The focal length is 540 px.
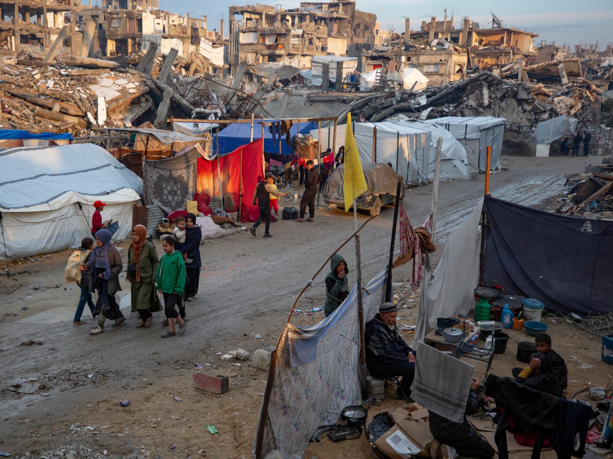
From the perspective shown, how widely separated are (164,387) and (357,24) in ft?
240

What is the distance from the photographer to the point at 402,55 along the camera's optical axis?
148 feet

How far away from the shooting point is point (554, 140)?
29874mm

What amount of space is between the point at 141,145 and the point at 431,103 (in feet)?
71.1

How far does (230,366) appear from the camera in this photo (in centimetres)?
651

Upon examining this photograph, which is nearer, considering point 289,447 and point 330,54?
point 289,447

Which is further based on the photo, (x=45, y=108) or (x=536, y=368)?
(x=45, y=108)

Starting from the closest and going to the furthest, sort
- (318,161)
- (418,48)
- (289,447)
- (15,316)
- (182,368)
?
(289,447) → (182,368) → (15,316) → (318,161) → (418,48)

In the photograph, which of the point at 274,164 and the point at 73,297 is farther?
the point at 274,164

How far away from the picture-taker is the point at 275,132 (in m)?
18.6

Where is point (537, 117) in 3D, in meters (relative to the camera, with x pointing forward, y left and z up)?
(32.58, -13.84, 6.73)

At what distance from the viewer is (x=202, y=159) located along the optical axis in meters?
14.5

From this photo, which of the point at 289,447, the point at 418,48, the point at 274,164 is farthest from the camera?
the point at 418,48

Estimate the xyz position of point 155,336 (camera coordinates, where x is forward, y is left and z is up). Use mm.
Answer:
(7370, 2045, -1445)

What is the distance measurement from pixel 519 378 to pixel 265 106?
32611 mm

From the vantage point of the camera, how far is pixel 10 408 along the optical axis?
17.8ft

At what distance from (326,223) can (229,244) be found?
331cm

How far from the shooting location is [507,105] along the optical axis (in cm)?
3255

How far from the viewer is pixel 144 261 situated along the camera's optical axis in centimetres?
721

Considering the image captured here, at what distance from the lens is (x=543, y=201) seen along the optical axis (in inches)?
705

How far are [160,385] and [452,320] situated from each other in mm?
3903

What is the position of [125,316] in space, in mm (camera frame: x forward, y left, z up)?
(8152, 2706, -1302)

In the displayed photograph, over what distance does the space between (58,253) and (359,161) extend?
8.15 meters
